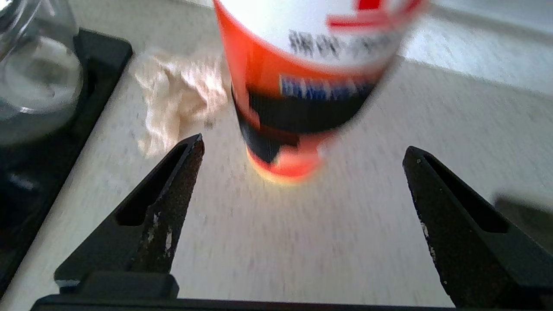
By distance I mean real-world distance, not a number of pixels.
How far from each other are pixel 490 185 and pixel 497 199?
0.42 inches

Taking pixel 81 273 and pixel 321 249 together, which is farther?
pixel 321 249

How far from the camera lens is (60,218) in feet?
0.585

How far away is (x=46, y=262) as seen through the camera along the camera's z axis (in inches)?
6.70

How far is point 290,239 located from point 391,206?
7.3 cm

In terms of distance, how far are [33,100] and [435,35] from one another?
0.287 m

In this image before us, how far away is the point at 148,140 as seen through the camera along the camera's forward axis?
0.197m

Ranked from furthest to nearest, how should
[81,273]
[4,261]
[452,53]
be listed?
[452,53] → [4,261] → [81,273]

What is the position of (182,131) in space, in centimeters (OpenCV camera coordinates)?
(-6.9, -2.0, 20.2)

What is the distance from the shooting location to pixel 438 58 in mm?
232

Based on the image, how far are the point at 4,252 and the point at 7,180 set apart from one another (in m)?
0.046

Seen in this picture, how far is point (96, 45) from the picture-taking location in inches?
8.32

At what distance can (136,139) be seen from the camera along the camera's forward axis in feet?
0.645

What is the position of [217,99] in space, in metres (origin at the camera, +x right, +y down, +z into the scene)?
(-0.044, -0.043, 0.203)

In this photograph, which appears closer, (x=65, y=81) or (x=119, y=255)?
(x=119, y=255)

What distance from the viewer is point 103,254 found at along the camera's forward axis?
63 mm

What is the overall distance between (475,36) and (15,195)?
34.2 cm

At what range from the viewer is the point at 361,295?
0.174m

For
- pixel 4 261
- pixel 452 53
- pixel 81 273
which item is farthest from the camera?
pixel 452 53

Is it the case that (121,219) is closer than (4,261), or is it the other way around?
(121,219)

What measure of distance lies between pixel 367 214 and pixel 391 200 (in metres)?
0.020

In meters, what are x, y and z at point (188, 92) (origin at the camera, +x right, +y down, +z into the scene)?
(-0.065, -0.048, 0.202)

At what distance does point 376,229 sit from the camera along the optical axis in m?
0.187
